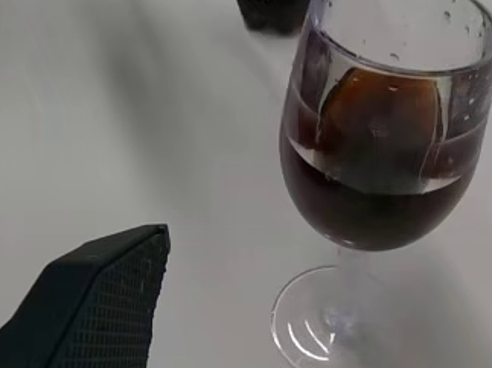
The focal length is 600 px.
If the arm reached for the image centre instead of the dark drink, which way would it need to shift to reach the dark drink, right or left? Right.
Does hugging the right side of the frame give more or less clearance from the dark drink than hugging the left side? Less.
